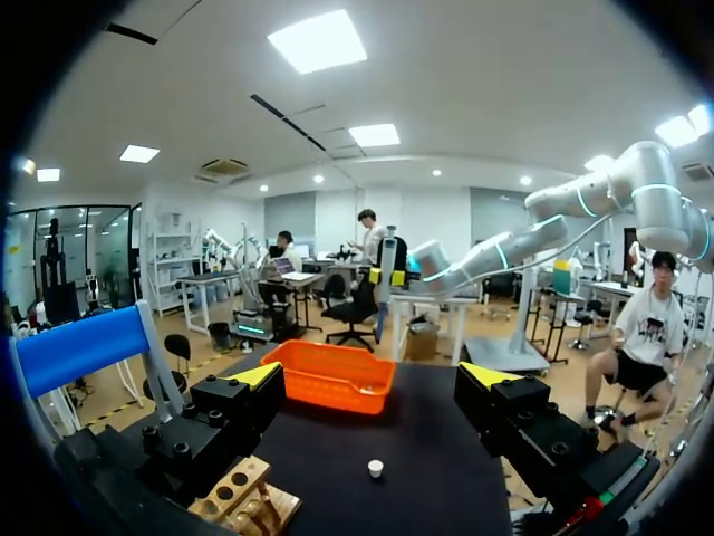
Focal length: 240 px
[INFO] nearer the camera, the surface at (513,365) or the surface at (227,334): The surface at (513,365).
[INFO] the surface at (511,290) depth value: 329 cm.
[INFO] depth to the surface at (181,266): 368 cm.
[INFO] depth reading for the surface at (202,179): 347 cm.
